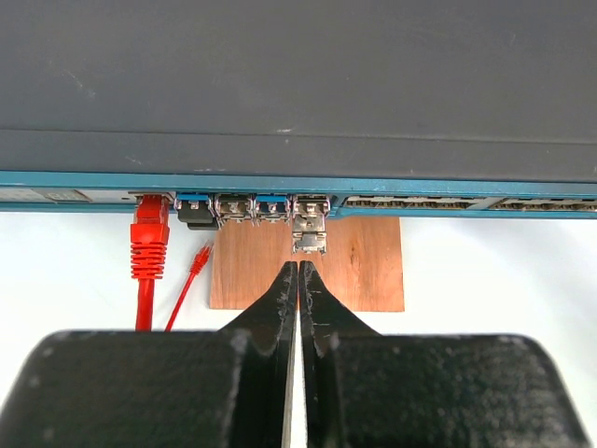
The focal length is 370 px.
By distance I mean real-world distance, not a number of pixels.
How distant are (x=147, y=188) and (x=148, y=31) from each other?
6.3 centimetres

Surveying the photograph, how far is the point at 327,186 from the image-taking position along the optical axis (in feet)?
0.43

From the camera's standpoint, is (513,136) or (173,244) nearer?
(513,136)

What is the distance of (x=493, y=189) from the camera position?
0.14 metres

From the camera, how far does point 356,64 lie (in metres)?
0.14

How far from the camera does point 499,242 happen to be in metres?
0.45

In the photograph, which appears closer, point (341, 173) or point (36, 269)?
point (341, 173)

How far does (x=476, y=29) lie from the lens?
0.15 m

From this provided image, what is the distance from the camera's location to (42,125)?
5.11 inches

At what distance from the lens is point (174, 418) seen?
3.0 cm

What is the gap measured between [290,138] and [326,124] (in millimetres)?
15

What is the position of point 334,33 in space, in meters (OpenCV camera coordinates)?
(0.013, -0.077, 0.145)

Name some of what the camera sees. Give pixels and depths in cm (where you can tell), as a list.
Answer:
- red cable plug (150, 234)
- small silver plug (310, 231): 14.8 cm

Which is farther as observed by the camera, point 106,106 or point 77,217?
point 77,217

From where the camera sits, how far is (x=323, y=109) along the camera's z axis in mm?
137

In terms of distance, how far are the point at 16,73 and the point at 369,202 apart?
14.6cm

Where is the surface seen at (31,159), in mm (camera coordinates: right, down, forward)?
(-95, -24, 127)

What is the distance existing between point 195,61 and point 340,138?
63mm
